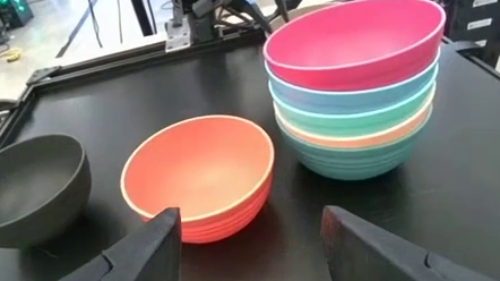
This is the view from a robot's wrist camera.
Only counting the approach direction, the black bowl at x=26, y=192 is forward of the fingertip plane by 31.0 cm.
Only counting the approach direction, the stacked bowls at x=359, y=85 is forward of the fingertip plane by 18.8 cm.
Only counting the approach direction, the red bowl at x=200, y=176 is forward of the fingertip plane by 28.8 cm.
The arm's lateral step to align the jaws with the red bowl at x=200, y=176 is 3.3 cm to the left.
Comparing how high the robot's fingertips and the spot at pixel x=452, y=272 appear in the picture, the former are higher.
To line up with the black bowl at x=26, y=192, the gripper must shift left.
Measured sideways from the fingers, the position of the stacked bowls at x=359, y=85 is 9.6 cm to the right.
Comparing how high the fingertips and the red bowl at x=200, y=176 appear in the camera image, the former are lower.
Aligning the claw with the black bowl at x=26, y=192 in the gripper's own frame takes 24.9 cm to the left and 13.1 cm down.
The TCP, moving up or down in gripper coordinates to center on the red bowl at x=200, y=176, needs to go 10.0 cm down.
